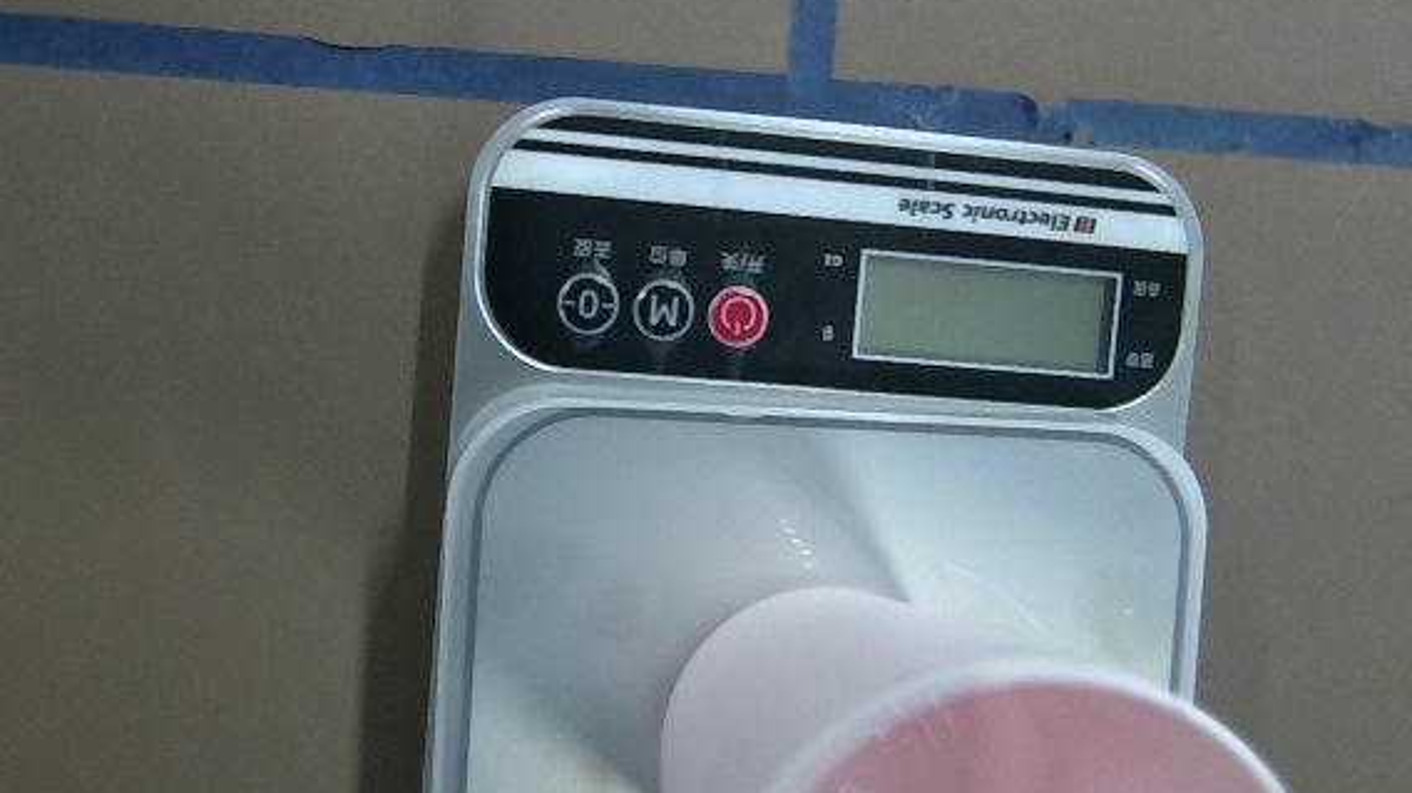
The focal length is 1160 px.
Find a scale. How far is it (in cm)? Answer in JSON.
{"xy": [774, 354], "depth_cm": 22.4}
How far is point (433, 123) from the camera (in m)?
0.234
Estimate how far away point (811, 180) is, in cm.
22.3
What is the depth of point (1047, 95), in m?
0.249
